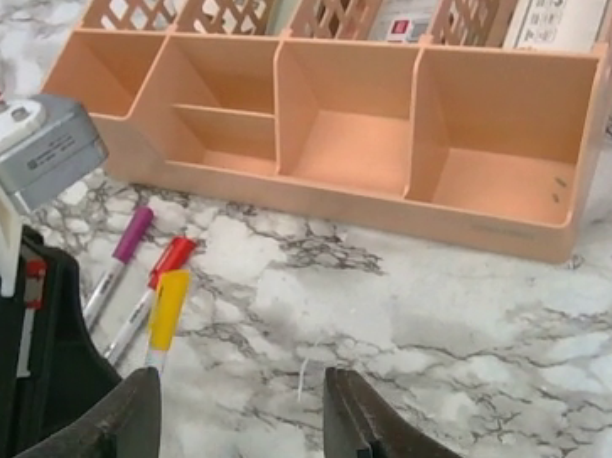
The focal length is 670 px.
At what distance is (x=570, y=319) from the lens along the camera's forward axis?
0.339 metres

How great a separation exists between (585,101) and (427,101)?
0.075 meters

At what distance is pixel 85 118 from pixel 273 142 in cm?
18.3

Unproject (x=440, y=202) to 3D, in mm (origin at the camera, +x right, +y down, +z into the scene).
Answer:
(78, -14, 393)

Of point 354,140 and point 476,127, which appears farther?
point 354,140

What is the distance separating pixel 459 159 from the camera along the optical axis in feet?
1.319

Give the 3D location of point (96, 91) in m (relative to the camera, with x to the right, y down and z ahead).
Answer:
(-0.143, -0.093, 0.458)

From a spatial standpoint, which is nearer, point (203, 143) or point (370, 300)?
point (370, 300)

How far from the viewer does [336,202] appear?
1.269 ft

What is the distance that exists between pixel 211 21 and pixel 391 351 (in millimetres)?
243

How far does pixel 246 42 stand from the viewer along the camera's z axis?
385 millimetres

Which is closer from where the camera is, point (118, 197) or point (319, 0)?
point (319, 0)

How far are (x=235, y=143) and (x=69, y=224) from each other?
0.494ft

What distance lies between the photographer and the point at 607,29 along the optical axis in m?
0.310

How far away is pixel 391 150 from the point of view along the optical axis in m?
0.395

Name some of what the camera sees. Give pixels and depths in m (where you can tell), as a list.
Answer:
- purple-ended pen [132, 238]: 0.453 m
- red-capped pen [172, 253]: 0.433 m
- yellow cap [166, 308]
- peach organiser [321, 128]: 0.416 m

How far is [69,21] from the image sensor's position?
0.609m

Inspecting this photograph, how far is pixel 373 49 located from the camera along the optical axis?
1.159 feet
